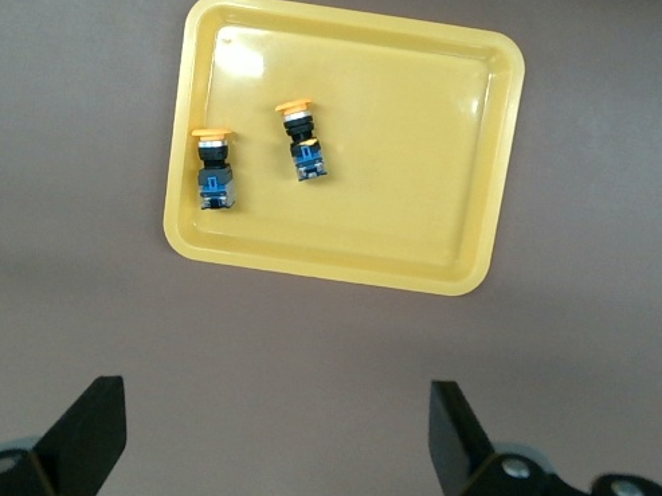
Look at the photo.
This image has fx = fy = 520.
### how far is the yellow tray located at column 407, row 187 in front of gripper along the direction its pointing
approx. 38.9 centimetres

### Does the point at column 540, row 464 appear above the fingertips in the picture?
no

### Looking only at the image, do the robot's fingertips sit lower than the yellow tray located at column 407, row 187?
yes

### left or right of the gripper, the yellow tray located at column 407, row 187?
right

